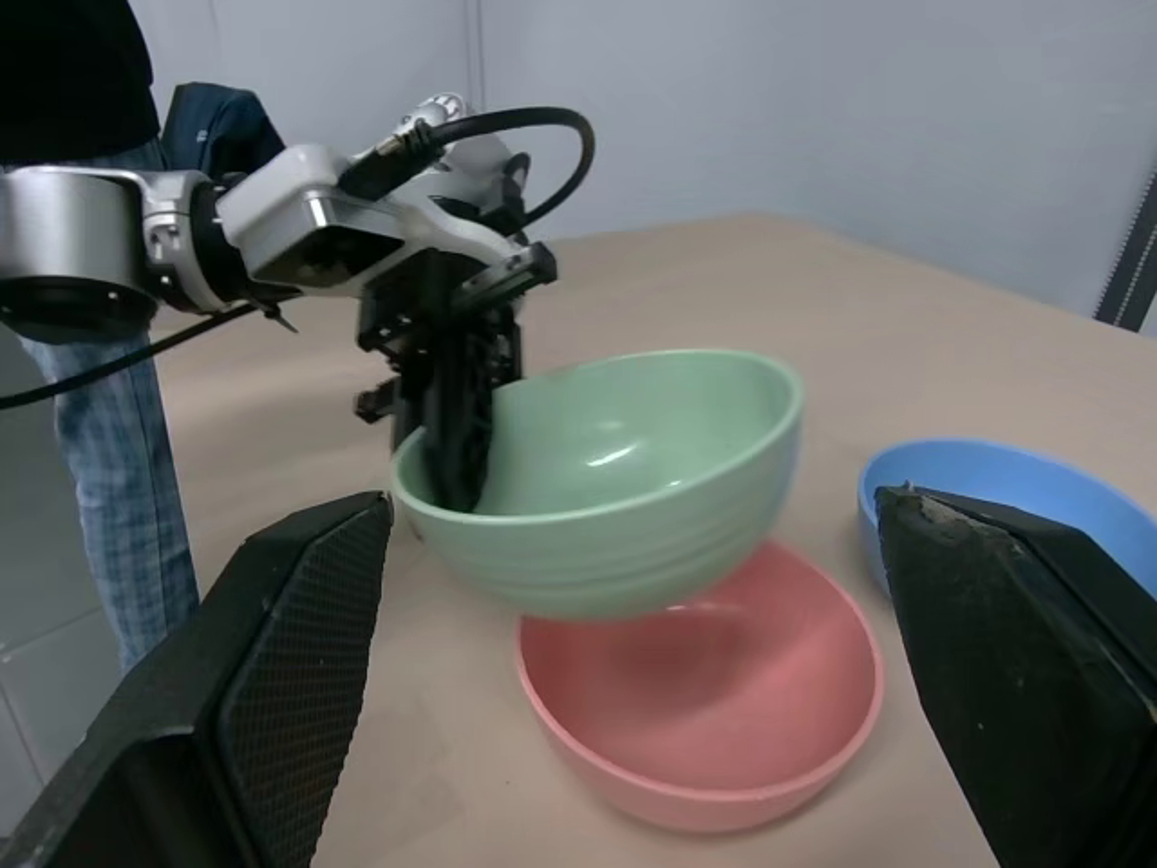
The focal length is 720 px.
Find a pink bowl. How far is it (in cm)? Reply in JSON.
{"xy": [709, 713], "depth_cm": 27.9}
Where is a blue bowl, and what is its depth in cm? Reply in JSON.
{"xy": [973, 469], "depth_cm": 35.8}
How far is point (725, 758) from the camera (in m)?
0.261
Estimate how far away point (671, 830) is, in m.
0.240
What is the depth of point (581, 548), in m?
0.192
